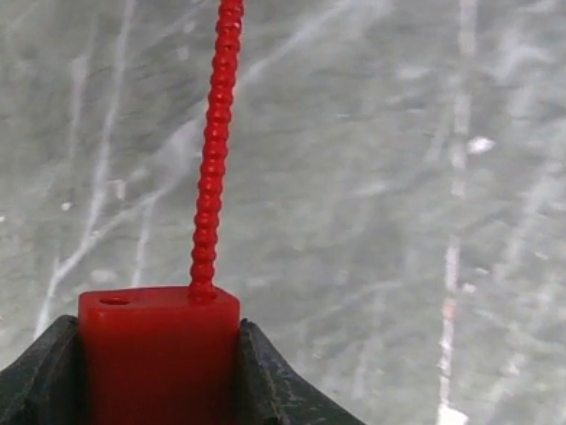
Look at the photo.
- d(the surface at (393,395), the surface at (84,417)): 7 inches
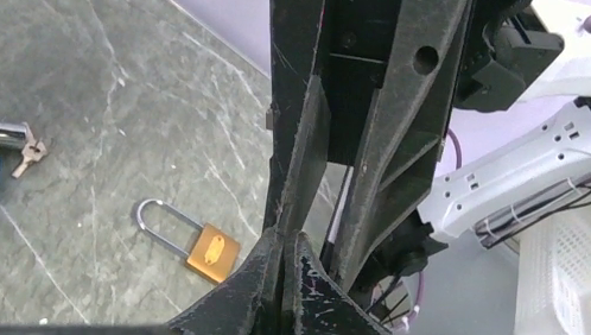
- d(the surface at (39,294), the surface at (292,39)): 15 inches
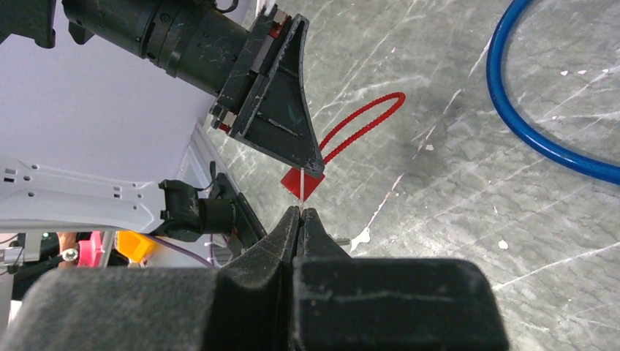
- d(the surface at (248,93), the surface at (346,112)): 8 inches
